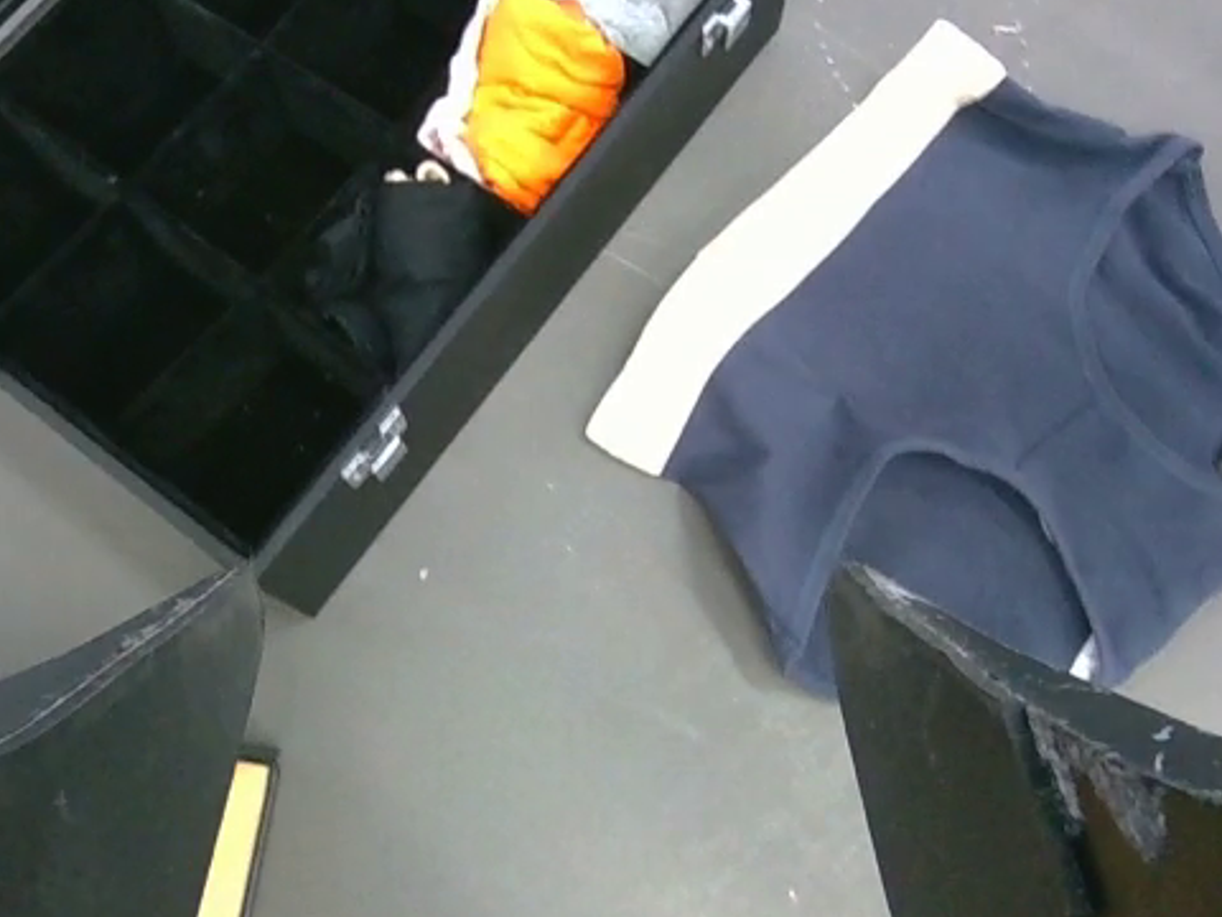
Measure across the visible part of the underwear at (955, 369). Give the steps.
Actual size ≈ 24.2 cm
Edge pixels: (777, 185), (1191, 614)
Apparent size = √((1191 − 777)² + (614 − 185)²) = 596 px
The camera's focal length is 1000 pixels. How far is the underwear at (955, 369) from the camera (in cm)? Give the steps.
Distance from the camera = focal length × actual size / apparent size = 1000 × 24.2 / 596 = 40.6 cm
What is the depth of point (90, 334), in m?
0.416
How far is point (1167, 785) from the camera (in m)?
0.071
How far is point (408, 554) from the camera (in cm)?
41.0
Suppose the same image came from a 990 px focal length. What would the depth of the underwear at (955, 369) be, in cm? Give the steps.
Distance from the camera = focal length × actual size / apparent size = 990 × 24.2 / 596 = 40.2 cm
